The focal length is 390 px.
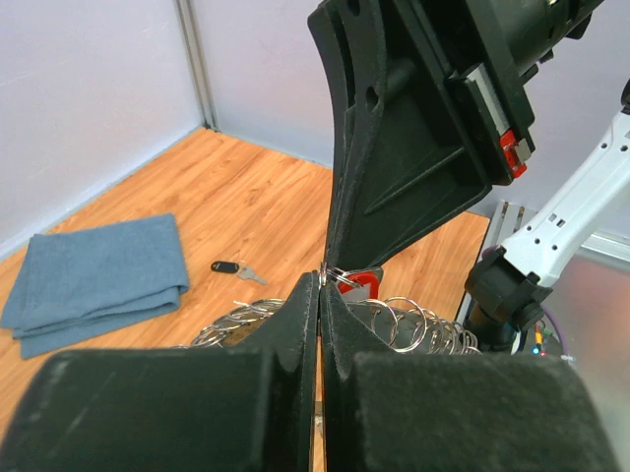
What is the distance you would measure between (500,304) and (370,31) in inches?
15.30

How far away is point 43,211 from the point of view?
0.71 meters

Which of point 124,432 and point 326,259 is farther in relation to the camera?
point 326,259

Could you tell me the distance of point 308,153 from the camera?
92.0cm

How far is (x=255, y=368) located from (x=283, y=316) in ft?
0.22

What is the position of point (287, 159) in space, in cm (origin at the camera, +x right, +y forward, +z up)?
(-7.4, 85.7, 17.7)

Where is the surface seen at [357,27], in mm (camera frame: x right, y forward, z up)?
(13, 138, 77)

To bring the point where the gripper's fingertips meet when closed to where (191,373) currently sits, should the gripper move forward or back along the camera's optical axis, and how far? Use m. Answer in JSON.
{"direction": "back", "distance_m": 0.116}

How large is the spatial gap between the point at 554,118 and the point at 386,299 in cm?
40.8

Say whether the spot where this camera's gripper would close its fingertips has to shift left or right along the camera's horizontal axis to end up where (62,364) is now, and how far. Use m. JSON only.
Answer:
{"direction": "left", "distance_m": 0.022}

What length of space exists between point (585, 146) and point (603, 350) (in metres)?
0.33

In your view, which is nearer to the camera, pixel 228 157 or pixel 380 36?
pixel 380 36

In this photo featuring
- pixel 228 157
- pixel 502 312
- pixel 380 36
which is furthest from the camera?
pixel 228 157

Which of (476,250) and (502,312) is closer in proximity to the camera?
(502,312)

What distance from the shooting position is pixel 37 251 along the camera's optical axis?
619 millimetres

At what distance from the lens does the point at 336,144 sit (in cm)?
17.4

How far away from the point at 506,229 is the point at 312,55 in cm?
49.8

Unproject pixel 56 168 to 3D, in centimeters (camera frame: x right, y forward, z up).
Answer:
(-48.9, 70.2, 13.1)

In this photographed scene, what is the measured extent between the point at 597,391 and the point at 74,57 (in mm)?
958

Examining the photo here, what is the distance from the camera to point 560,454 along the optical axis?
0.096ft

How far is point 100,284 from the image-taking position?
1.939ft

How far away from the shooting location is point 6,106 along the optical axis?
23.69 inches

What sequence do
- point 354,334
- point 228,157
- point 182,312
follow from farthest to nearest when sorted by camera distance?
point 228,157 > point 182,312 > point 354,334

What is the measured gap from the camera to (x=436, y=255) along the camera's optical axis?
657 millimetres

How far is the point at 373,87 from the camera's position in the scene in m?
0.14

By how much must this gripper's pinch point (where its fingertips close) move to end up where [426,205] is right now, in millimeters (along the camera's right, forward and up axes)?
(48, 21, 34)

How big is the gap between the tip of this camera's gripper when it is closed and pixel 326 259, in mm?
23
